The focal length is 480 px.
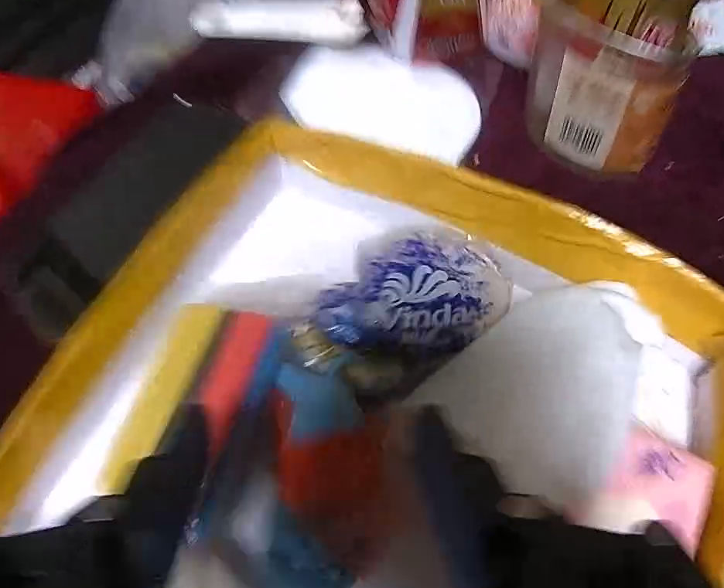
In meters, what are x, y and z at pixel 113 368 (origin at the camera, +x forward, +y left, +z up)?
(0.166, 0.096, -0.030)

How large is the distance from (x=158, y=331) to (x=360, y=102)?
0.17 metres

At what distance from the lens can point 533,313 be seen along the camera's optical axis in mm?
153

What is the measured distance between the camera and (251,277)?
0.19 metres

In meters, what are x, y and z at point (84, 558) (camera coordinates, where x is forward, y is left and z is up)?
(0.059, 0.044, -0.043)

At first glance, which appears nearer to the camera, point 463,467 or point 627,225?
point 463,467

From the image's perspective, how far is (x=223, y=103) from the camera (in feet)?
0.85

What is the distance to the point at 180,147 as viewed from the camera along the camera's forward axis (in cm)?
24.3

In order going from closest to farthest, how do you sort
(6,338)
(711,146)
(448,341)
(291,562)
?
(291,562), (448,341), (6,338), (711,146)

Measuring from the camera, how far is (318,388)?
15.1cm

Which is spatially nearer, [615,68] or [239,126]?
[615,68]

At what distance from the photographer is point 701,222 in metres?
0.20

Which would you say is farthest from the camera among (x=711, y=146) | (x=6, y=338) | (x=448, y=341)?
(x=711, y=146)

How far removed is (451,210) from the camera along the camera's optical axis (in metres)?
0.19

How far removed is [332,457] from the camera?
0.461 feet

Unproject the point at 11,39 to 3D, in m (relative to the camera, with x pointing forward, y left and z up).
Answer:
(0.688, 0.717, 0.541)

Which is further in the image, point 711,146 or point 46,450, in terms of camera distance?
point 711,146

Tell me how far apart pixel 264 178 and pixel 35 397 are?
0.435 ft

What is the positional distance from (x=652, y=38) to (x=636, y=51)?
10 millimetres

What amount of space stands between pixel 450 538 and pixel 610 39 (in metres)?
0.20

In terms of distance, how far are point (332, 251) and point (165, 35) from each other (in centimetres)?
73.4

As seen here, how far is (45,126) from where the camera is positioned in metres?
0.55

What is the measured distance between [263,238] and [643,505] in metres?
0.18
